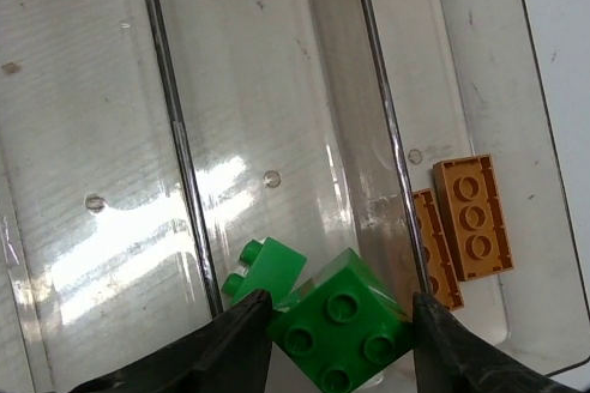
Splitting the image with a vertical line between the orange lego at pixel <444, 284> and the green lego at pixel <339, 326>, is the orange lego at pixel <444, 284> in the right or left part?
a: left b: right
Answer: b
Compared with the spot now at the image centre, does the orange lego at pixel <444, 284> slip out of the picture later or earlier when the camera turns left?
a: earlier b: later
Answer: a
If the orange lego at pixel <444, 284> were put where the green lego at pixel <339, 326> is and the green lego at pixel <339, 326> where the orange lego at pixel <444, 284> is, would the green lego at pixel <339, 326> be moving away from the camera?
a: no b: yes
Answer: b
